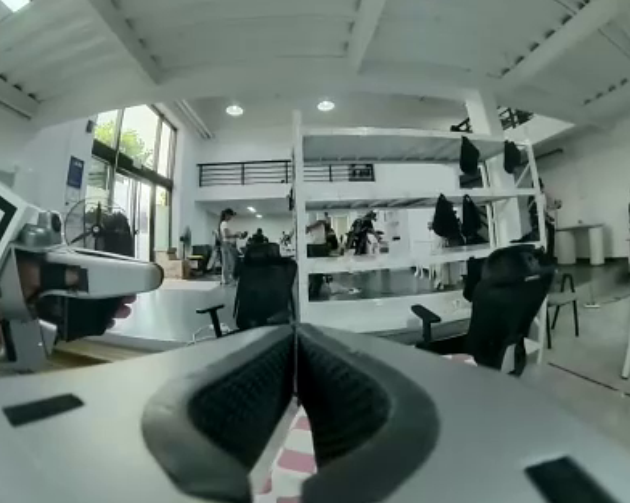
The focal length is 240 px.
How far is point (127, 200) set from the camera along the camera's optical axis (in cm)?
411.9

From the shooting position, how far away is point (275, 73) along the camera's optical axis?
5.833ft

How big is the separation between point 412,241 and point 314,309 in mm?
4220

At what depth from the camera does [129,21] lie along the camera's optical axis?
3.224ft

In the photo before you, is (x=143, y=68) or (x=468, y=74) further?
(x=468, y=74)

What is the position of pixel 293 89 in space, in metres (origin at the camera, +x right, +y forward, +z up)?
(-0.182, 1.881, 1.470)

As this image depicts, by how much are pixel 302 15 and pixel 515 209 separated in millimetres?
2521

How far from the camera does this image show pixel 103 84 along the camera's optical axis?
1560 mm

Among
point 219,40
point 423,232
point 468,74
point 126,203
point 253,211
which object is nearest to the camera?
point 219,40

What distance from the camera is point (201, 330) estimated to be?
2.265 meters

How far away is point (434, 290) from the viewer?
12.746ft

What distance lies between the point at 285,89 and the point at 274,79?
0.136 metres

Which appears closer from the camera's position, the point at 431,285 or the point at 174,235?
the point at 431,285

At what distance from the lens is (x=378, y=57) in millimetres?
1810

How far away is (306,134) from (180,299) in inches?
128.02

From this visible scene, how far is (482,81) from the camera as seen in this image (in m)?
1.950

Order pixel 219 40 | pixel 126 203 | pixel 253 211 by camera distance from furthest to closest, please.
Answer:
1. pixel 253 211
2. pixel 126 203
3. pixel 219 40

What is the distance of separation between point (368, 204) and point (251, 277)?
1.112 meters

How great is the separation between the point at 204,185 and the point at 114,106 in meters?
4.646

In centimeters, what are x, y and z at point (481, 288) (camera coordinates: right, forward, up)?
(68.5, 91.8, -17.2)

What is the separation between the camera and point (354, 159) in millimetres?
1973

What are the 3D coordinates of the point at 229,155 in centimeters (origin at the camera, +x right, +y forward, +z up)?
(-244.7, 621.7, 270.2)

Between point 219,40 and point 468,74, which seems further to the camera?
point 468,74
